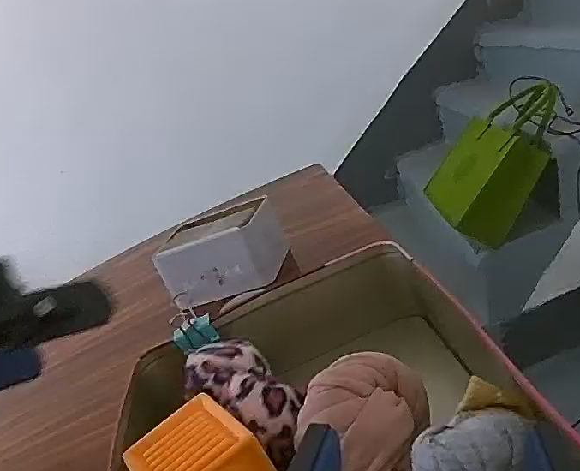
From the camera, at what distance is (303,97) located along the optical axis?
1.877 metres

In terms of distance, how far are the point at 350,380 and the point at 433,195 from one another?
110.4 cm

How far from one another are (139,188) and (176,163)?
0.580 feet

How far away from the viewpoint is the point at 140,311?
55.1cm

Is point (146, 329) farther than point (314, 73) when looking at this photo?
No

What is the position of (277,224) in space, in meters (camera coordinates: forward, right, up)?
(0.514, -0.013, 0.010)

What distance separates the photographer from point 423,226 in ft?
5.341

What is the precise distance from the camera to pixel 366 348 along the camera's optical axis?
32.0 centimetres

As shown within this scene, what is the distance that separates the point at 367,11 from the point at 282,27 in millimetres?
304

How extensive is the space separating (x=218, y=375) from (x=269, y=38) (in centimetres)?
170.7

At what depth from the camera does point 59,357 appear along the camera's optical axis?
0.540m

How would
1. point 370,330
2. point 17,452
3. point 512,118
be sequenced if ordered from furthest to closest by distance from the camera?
point 512,118 → point 17,452 → point 370,330

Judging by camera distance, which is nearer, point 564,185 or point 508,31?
point 564,185

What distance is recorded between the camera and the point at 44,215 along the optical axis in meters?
1.976

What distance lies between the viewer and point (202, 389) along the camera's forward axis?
270mm

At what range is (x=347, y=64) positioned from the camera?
1838mm

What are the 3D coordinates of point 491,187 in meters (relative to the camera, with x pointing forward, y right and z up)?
(1.049, 0.418, 0.108)
